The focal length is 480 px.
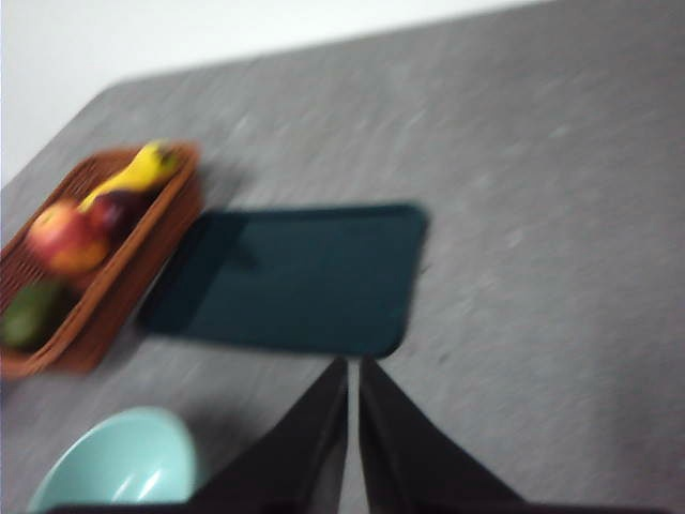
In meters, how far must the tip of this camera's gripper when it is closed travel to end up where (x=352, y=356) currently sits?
0.243

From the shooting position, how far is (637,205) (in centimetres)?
36.9

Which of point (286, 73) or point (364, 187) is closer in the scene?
point (364, 187)

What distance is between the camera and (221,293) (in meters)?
0.456

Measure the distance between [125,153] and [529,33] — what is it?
1.618 feet

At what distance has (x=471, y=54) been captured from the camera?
1.898ft

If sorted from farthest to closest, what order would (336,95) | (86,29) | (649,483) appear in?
(86,29), (336,95), (649,483)

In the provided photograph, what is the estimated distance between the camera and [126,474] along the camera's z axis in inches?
13.59

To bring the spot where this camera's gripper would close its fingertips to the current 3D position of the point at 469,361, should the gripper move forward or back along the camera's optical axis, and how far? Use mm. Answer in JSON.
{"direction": "forward", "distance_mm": 211}

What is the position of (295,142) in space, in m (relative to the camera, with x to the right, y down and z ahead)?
(-0.067, -0.137, 0.584)

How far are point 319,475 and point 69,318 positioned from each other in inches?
15.91

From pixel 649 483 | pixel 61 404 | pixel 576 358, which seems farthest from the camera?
pixel 61 404

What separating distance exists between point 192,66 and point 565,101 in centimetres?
64.6

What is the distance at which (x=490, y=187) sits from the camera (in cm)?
43.1

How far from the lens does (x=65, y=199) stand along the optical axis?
0.574 m

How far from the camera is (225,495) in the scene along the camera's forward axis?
6.7 centimetres

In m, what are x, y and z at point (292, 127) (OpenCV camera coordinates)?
(-0.073, -0.161, 0.608)

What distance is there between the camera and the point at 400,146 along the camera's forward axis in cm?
51.2

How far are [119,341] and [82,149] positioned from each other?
456 millimetres

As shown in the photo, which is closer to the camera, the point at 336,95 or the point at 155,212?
the point at 155,212

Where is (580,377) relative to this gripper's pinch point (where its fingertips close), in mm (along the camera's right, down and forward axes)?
(142, 46, 179)

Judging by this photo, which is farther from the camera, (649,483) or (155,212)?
(155,212)

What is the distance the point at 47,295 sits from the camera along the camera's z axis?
1.554 ft

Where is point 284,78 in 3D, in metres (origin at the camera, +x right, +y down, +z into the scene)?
(-0.098, -0.258, 0.706)

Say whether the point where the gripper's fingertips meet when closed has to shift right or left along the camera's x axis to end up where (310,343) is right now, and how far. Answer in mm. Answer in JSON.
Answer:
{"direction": "left", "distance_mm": 33}

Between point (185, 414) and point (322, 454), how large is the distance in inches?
13.48

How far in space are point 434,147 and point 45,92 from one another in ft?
3.021
